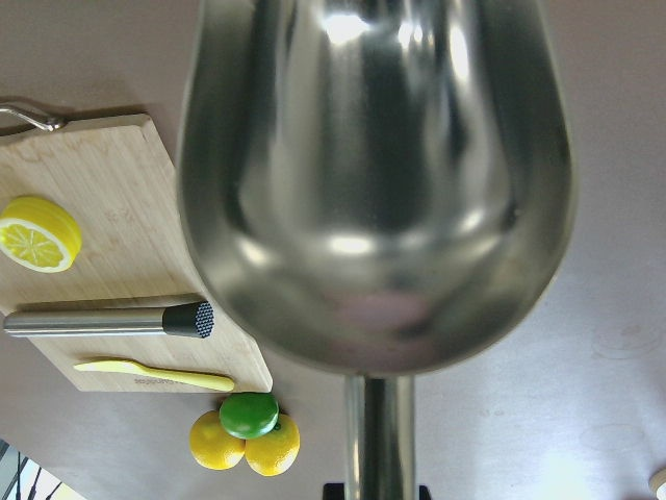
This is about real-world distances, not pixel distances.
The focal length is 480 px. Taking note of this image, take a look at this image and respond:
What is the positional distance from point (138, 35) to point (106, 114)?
64mm

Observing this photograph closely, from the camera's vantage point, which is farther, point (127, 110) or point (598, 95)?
point (127, 110)

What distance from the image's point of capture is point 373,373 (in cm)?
18.0

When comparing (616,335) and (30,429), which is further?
(30,429)

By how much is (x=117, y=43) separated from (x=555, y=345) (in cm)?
42.3

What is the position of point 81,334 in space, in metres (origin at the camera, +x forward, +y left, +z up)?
(0.432, 0.227, -0.078)

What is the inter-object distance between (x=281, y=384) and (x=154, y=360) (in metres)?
0.138

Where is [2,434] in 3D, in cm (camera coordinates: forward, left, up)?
(72.2, 50.1, -28.1)

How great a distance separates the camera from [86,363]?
1.656 ft

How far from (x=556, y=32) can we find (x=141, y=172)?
26.9 centimetres

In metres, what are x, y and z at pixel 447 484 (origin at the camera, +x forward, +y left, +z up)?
(0.685, -0.162, -0.337)

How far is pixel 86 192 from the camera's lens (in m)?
0.346

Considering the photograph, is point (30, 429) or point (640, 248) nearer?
point (640, 248)

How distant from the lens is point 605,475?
61.7cm

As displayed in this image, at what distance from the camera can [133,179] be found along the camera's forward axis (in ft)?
1.096

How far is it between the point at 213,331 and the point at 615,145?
1.167 feet

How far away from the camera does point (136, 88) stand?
0.304m

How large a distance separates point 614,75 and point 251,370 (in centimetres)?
39.7

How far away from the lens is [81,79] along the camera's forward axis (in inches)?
11.94

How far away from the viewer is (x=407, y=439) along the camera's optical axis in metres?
0.160

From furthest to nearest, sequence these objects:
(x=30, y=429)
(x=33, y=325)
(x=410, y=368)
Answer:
(x=30, y=429) > (x=33, y=325) > (x=410, y=368)

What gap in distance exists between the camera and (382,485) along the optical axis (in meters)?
0.126

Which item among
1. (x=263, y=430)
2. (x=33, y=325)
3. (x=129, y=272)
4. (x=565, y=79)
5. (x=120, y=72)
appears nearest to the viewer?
(x=565, y=79)
